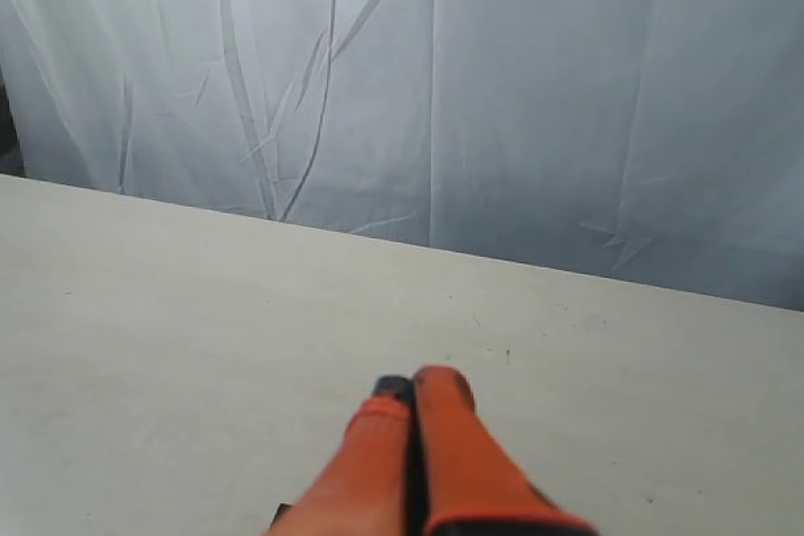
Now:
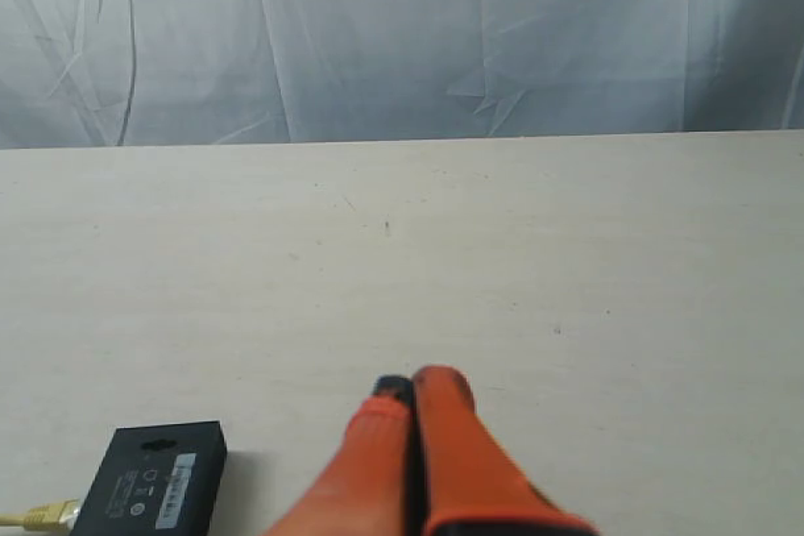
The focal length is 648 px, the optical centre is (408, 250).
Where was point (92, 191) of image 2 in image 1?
[268, 265]
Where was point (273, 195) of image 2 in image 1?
[413, 300]
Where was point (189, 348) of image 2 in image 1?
[333, 434]
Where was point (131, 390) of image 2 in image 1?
[286, 462]
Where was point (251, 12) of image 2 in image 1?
[420, 128]
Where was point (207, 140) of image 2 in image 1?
[359, 222]
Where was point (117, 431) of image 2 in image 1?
[281, 505]
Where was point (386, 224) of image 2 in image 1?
[507, 351]
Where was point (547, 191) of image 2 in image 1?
[659, 350]
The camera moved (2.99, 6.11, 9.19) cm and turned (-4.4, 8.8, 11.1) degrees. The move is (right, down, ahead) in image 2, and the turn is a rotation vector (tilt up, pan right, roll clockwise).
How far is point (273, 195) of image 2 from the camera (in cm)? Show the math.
Same point in image 1: (413, 300)
Lens distortion: small
With the camera's turn undone = (413, 300) rotated by (4.4, -8.8, -11.1) degrees = (318, 258)
Parallax in y = 258 - 195 = 63 px
Pixels from centre = 258 - 250 = 8 px
Depth = (focal length × move down - pixels from centre × move ahead) / parallax = (648 × 6.11 - 8 × 9.19) / 63 = (3959.28 - 73.52) / 63 = 3885.76 / 63 = 61.7 cm
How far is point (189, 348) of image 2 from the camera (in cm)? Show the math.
Same point in image 1: (333, 434)
Lens distortion: small
With the camera's turn undone = (333, 434) rotated by (4.4, -8.8, -11.1) degrees = (265, 406)
Parallax in x = 265 - 189 = 76 px
Pixels from centre = 265 - 408 = -143 px
Depth = (focal length × move right - pixels from centre × move ahead) / parallax = (648 × 2.99 - (-143) × 9.19) / 76 = (1937.52 - (-1314.17)) / 76 = 3251.69 / 76 = 42.8 cm
